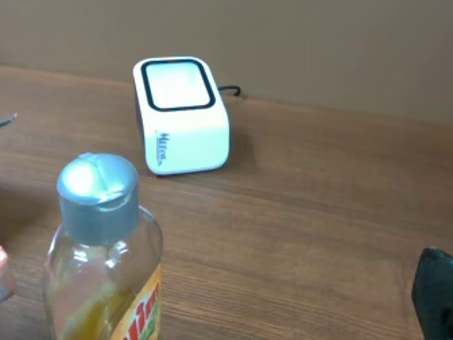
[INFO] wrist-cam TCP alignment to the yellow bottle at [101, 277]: 0.041m left, 0.062m down
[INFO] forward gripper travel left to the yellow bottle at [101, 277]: 0.058m
